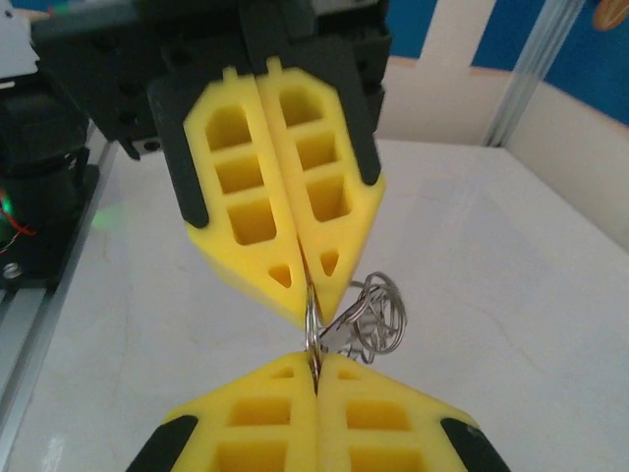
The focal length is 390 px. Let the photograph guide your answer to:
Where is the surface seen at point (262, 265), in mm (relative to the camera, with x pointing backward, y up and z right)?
(-91, -7, -12)

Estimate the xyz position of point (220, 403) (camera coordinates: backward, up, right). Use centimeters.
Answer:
(-6.7, -2.9, -1.6)

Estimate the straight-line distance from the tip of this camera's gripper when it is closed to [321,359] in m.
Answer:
0.011

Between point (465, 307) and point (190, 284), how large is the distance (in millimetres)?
282

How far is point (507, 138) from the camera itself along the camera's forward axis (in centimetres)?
81.4

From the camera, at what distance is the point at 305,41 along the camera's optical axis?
0.320 feet

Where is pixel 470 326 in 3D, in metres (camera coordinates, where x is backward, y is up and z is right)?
(-0.386, -0.091, 0.158)

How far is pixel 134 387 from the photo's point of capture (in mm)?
280

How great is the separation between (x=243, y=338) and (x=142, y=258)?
0.137 m

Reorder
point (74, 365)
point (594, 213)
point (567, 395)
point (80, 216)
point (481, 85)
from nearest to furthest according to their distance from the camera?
point (74, 365) → point (567, 395) → point (80, 216) → point (594, 213) → point (481, 85)

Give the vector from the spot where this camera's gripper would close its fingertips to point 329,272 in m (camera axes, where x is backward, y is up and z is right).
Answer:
(-0.003, 0.024, 0.003)

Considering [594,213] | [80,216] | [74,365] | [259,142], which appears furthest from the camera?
[594,213]

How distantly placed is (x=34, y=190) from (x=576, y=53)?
2.743 feet

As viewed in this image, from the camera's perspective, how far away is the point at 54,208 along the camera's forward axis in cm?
37.5

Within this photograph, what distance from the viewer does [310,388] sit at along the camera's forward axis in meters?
0.073

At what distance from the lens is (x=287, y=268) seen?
0.093 meters

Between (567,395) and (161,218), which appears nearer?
(567,395)

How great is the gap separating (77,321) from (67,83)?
270 mm

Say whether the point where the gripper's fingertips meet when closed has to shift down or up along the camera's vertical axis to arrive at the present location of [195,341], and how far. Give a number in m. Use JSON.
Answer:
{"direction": "down", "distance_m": 0.054}

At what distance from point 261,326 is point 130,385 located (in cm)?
11.2

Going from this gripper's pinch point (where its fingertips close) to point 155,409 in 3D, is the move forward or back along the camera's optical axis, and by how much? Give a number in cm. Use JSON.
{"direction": "forward", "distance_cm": 17.7}

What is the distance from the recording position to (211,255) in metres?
0.091

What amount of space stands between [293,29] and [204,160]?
40 millimetres

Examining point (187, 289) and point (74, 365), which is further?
point (187, 289)

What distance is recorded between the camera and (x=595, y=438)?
31.5cm

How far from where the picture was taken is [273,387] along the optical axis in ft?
0.240
